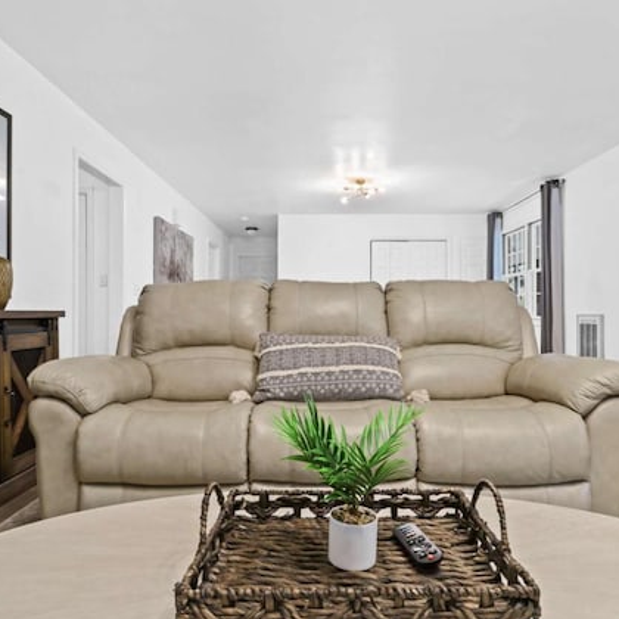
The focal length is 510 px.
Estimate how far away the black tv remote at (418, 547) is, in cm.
81.8
